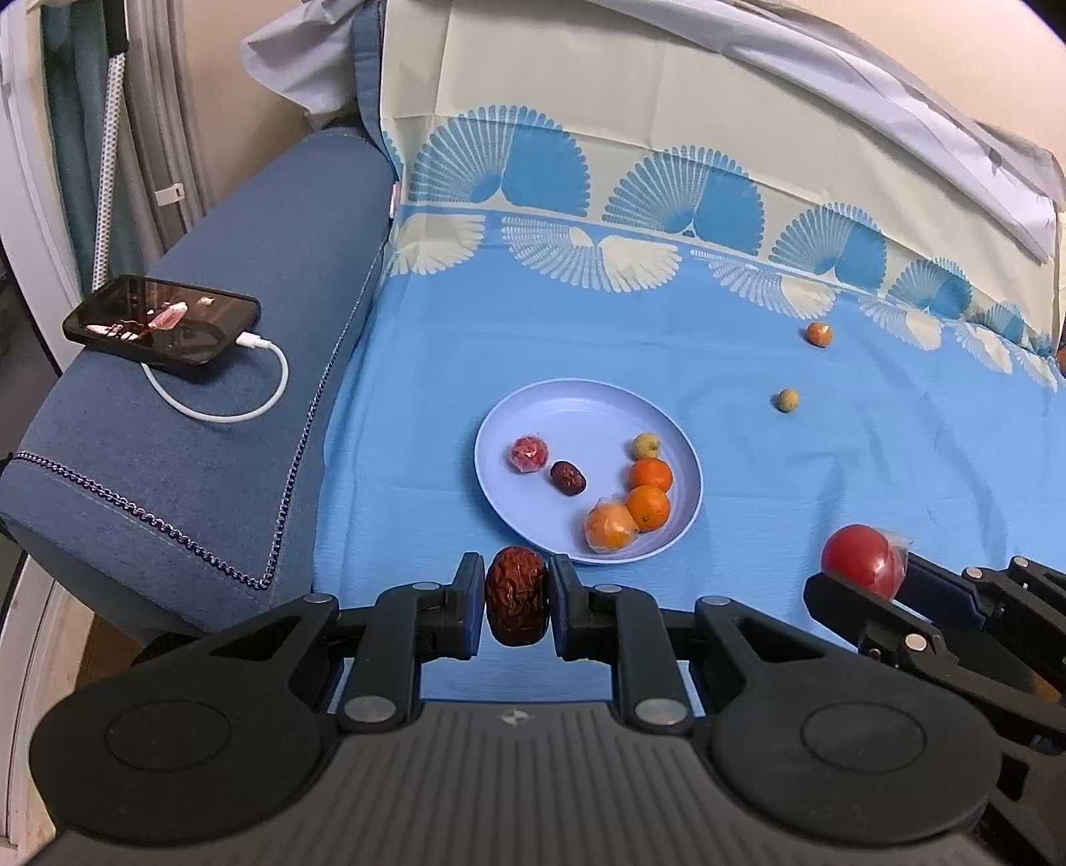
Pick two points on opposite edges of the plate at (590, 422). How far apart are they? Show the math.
Physical span ~ 19.9 cm
Edge pixels: (478, 433), (698, 508)
Span in the image = sqrt((698 - 478)**2 + (508 - 433)**2) = 232 px
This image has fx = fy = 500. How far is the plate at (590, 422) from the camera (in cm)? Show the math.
Depth = focal length * physical span / span in the image = 500 * 19.9 / 232 = 42.9 cm
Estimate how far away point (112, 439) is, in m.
0.218
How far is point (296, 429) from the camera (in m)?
0.362
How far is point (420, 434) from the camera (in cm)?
44.5
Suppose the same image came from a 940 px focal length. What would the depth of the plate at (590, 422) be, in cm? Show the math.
Depth = focal length * physical span / span in the image = 940 * 19.9 / 232 = 80.6 cm
